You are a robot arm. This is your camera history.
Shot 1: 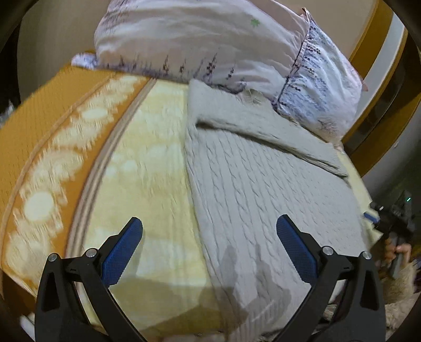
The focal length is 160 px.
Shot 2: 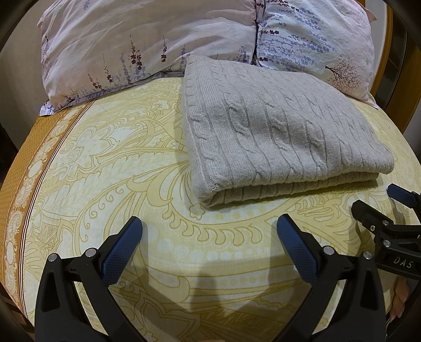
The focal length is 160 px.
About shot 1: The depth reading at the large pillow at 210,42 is two hundred sixty-six millimetres.
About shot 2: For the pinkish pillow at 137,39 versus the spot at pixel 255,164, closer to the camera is the spot at pixel 255,164.
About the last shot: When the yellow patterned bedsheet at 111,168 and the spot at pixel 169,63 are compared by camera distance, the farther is the spot at pixel 169,63.
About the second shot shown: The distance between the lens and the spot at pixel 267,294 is eighty-two millimetres.
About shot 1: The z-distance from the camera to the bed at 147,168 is one hundred fifty-one millimetres.
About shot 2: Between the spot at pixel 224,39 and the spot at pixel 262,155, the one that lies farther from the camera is the spot at pixel 224,39.
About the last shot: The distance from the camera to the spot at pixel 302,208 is one hundred seventeen millimetres.
